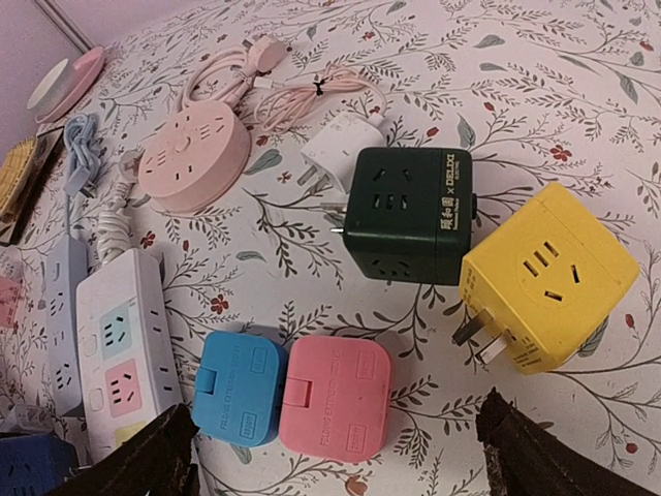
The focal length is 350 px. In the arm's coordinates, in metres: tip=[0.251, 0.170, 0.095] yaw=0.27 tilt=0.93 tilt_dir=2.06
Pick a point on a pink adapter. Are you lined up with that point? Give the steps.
Pink adapter: pixel (334, 419)
Going straight down, the gripper lands at: (379, 416)
Error right in the picture ≈ -0.023 m
Error up in the picture ≈ -0.001 m
Picture right, in the arm's axes = (cos(yaw), sin(yaw)) = (cos(0.27), sin(0.27)) = (0.964, 0.267)
Picture up, in the arm's axes = (-sin(yaw), cos(yaw)) = (-0.267, 0.964)
Move = error right × picture right + error up × picture up = -0.023 × (0.964, 0.267) + (-0.001) × (-0.267, 0.964) = (-0.022, -0.007) m
Target = tip + move = (0.251, 0.170) + (-0.022, -0.007) = (0.229, 0.163) m
Length of the move = √((-0.022)² + (-0.007)²) = 0.023 m
Lined up (within 0.02 m)? 0.023 ≥ 0.02, so no
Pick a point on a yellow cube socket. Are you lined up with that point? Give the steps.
Yellow cube socket: pixel (549, 274)
Going straight down, the gripper lands at: (379, 416)
Error right in the picture ≈ 0.079 m
Error up in the picture ≈ 0.046 m
Picture right, in the arm's axes = (cos(yaw), sin(yaw)) = (cos(0.27), sin(0.27)) = (0.964, 0.267)
Picture up, in the arm's axes = (-sin(yaw), cos(yaw)) = (-0.267, 0.964)
Move = error right × picture right + error up × picture up = 0.079 × (0.964, 0.267) + 0.046 × (-0.267, 0.964) = (0.064, 0.065) m
Target = tip + move = (0.251, 0.170) + (0.064, 0.065) = (0.315, 0.235) m
Length of the move = √(0.064² + 0.065²) = 0.091 m
Lined up (within 0.02 m)? 0.091 ≥ 0.02, so no
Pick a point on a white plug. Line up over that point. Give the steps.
White plug: pixel (332, 152)
Going straight down, the gripper lands at: (379, 416)
Error right in the picture ≈ -0.016 m
Error up in the picture ≈ 0.152 m
Picture right, in the arm's axes = (cos(yaw), sin(yaw)) = (cos(0.27), sin(0.27)) = (0.964, 0.267)
Picture up, in the arm's axes = (-sin(yaw), cos(yaw)) = (-0.267, 0.964)
Move = error right × picture right + error up × picture up = -0.016 × (0.964, 0.267) + 0.152 × (-0.267, 0.964) = (-0.056, 0.142) m
Target = tip + move = (0.251, 0.170) + (-0.056, 0.142) = (0.195, 0.312) m
Length of the move = √((-0.056)² + 0.142²) = 0.153 m
Lined up already (within 0.02 m)? 0.153 ≥ 0.02, so no
